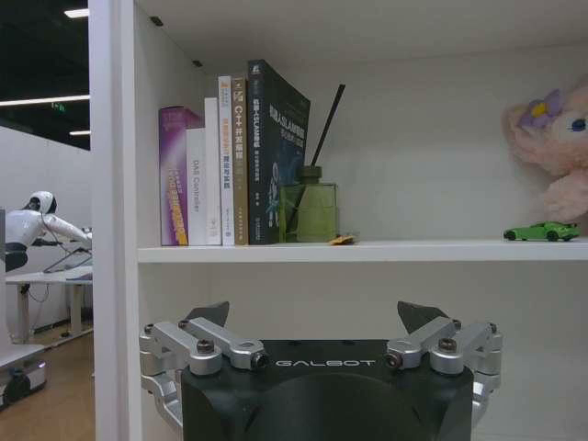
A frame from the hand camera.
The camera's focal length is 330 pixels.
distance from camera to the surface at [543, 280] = 60.6 cm
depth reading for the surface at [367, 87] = 64.0 cm
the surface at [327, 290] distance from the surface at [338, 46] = 45.5 cm
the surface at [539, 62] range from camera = 58.6 cm
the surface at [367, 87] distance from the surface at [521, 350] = 57.4 cm
